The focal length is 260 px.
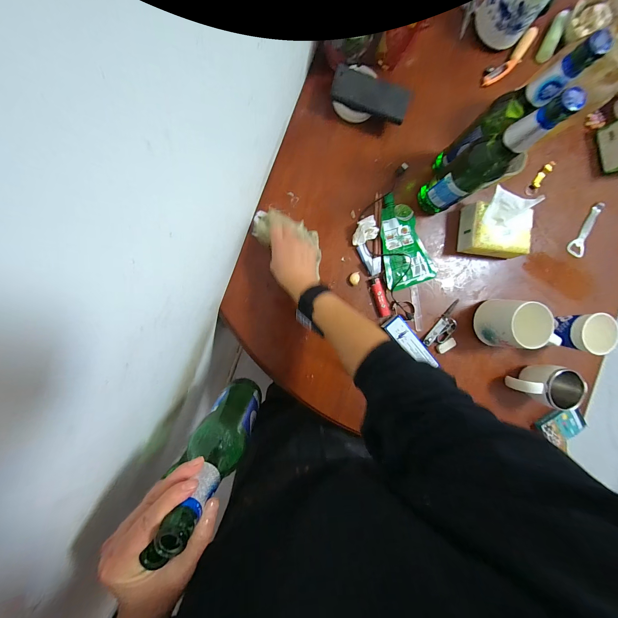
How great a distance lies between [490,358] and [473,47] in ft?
2.136

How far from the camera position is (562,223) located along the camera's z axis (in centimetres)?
57.7

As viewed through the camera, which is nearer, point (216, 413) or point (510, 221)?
point (216, 413)

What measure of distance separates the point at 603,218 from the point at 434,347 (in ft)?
1.621

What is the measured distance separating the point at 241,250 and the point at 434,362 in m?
0.450

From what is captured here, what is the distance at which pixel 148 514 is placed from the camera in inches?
8.82

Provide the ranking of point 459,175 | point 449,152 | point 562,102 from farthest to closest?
point 449,152
point 459,175
point 562,102

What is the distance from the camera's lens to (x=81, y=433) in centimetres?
20.3

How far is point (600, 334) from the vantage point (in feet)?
1.590

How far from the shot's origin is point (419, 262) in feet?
1.767

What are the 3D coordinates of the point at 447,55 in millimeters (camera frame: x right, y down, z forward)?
(283, -521, 537)

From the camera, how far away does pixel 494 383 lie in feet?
1.869

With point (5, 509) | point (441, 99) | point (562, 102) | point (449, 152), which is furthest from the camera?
point (441, 99)

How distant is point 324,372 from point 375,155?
45.6cm

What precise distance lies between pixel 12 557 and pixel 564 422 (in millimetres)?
864

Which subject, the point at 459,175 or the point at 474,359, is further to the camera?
the point at 474,359

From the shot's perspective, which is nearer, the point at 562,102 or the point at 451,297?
the point at 562,102

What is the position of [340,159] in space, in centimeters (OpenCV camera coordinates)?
(6.3, -30.4, 53.2)

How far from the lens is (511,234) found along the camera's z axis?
0.517 metres

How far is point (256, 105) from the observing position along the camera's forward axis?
40.5cm

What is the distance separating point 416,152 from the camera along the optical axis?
0.541 m

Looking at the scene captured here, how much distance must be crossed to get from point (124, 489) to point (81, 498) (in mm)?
126

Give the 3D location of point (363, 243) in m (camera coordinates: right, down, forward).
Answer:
(0.109, -0.133, 0.527)
